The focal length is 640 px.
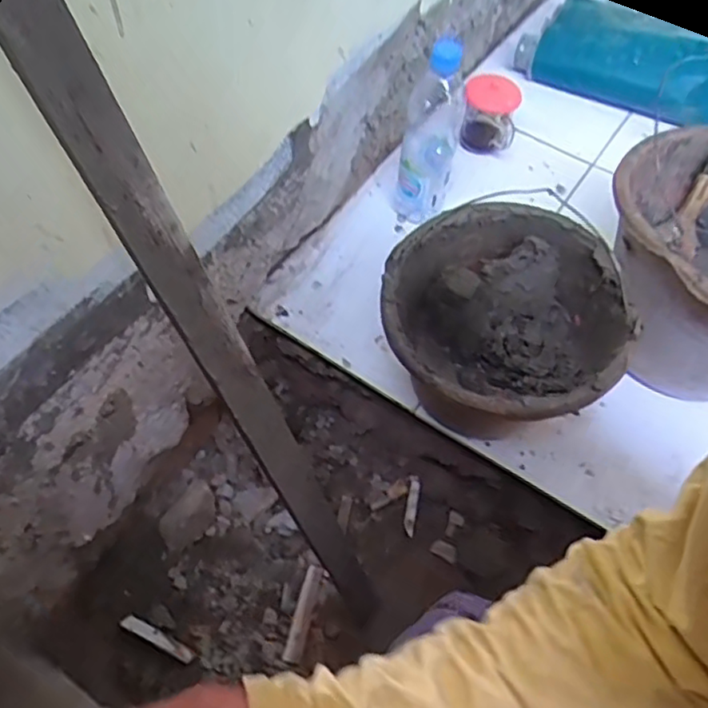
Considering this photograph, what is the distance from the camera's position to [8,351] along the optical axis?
1.518 feet

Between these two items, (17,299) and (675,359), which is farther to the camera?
(675,359)

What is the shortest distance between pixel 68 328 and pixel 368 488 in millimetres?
462

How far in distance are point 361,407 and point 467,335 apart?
21.0 centimetres

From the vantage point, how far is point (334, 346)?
76.5 cm

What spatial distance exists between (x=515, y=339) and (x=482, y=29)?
2.324 ft

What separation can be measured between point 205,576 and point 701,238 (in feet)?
2.388

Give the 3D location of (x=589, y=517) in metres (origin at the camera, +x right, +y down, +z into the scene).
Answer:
(0.245, 0.170, 0.665)

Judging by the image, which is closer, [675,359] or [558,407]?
[558,407]

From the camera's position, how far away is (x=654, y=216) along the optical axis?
770 mm

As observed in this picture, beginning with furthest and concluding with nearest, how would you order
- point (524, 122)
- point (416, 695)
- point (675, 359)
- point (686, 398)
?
point (524, 122), point (686, 398), point (675, 359), point (416, 695)

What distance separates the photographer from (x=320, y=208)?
2.656 ft

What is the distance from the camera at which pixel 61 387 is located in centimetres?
54.3

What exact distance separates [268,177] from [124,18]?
258 mm

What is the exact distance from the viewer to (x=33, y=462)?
0.560m

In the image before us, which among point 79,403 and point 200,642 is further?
point 200,642

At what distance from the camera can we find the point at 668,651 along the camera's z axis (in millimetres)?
324

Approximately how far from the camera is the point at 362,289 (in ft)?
2.583

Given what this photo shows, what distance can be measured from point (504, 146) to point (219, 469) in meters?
0.621

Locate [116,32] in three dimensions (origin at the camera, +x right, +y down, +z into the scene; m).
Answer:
(-0.153, -0.207, 0.411)

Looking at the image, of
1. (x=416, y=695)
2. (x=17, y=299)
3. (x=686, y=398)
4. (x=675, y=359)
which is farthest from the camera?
(x=686, y=398)

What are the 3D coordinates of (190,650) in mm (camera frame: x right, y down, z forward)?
(-183, 332, 716)

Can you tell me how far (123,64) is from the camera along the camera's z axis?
1.402 feet
